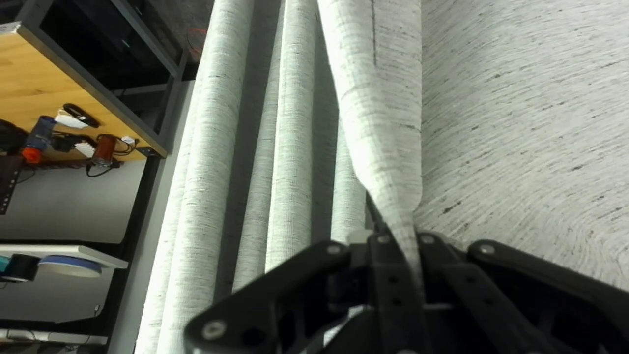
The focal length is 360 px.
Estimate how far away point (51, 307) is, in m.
1.410
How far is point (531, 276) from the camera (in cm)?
10.6
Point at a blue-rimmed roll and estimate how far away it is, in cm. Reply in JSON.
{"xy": [74, 267], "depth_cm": 134.6}
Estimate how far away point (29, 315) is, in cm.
141.0
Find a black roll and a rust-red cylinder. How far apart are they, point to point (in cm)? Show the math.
Black roll: pixel (22, 266), depth ≈ 139.2 cm
Rust-red cylinder: pixel (104, 149), depth ≈ 160.4 cm
Gap in the image plane ≈ 50.6 cm
Depth gap = 160.4 - 139.2 = 21.2 cm
Total distance = sqrt(gap in the image plane^2 + depth gap^2) = sqrt(50.6^2 + 21.2^2) = 54.9 cm
